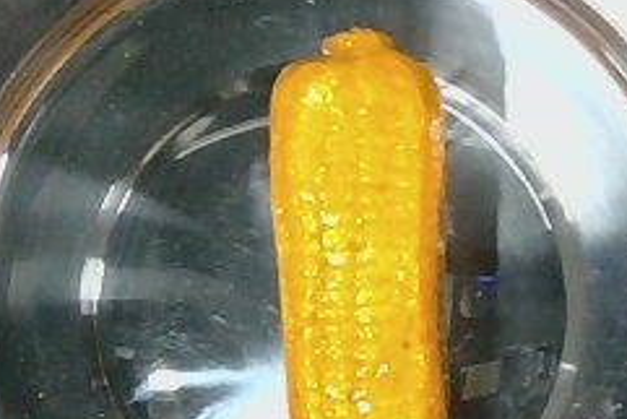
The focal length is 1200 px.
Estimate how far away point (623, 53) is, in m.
0.281
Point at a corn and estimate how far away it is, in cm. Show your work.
Location: (352, 110)
Edges: (286, 322), (442, 320)
Size in the image = √((442 - 286)² + (322 - 320)²) = 156 px
Actual size ≈ 3.6 cm
Depth = focal length × actual size / size in the image = 1200 × 3.6 / 156 = 27.7 cm
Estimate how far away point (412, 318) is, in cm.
27.6
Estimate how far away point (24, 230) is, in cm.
30.8
